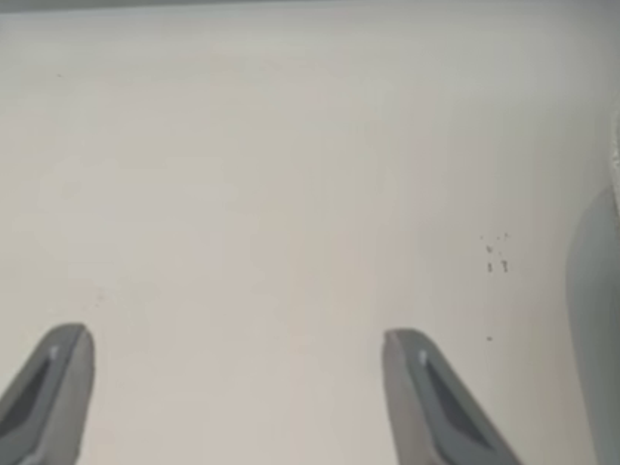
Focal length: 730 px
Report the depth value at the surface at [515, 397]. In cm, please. 39.1 cm
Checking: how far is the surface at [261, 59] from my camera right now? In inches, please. 22.1 in
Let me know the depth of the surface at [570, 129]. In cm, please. 50.6 cm
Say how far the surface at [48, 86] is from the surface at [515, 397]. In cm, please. 40.1 cm
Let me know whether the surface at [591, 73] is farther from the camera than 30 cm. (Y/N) Y
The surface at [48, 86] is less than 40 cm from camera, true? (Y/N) N
